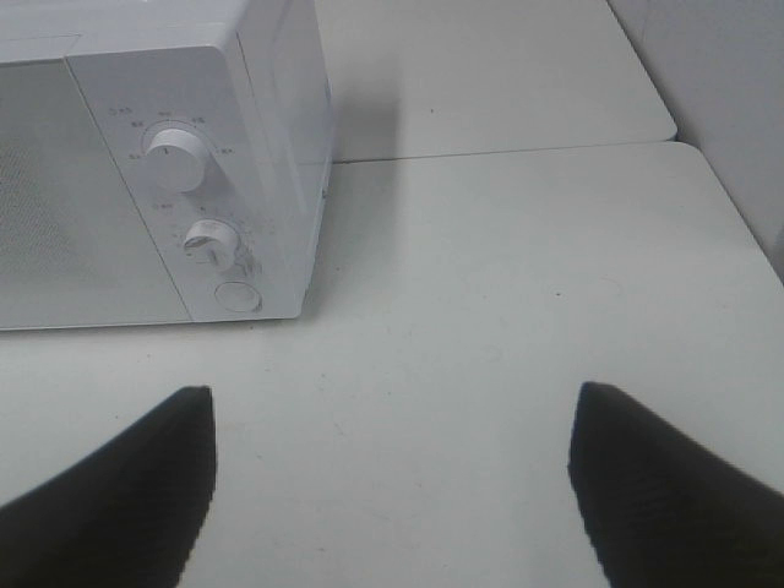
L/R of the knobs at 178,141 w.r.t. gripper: left
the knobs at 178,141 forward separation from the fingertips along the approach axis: 28.1 centimeters
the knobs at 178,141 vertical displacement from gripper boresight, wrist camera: 1.2 centimeters up
